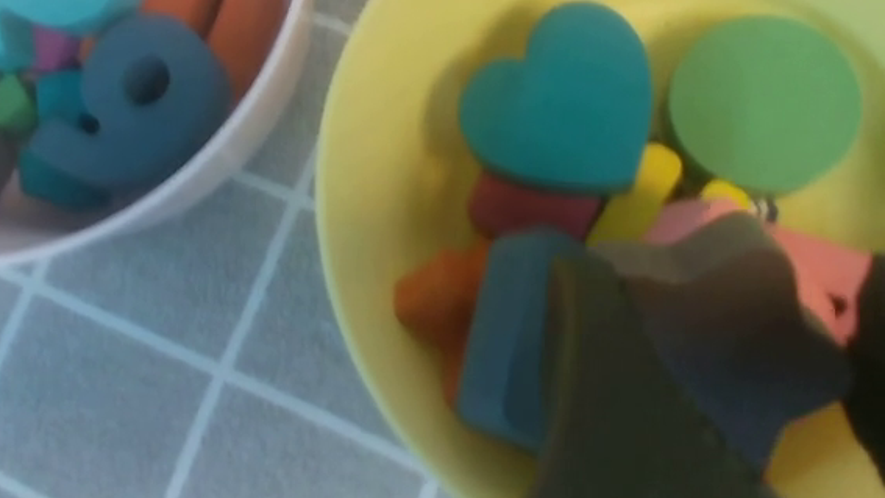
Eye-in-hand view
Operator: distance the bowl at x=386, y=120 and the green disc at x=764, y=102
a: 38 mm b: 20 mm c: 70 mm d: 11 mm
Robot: c
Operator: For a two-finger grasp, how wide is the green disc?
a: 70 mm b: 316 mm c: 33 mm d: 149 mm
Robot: c
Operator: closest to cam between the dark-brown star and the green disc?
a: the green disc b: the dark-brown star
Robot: b
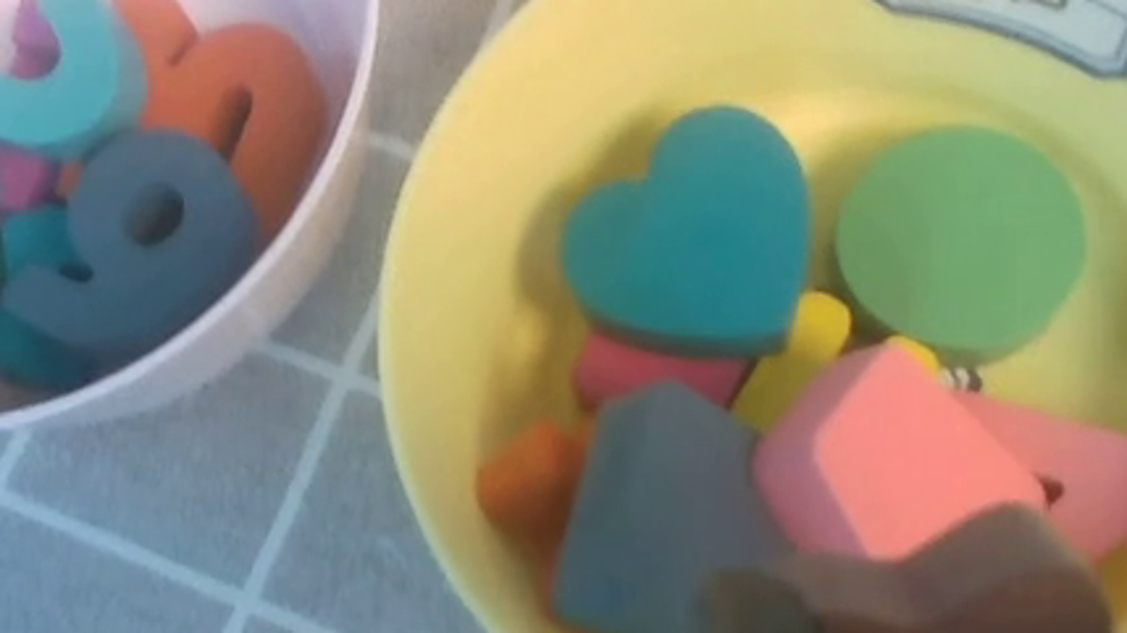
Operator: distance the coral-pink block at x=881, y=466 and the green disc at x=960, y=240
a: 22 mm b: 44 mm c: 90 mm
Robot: b
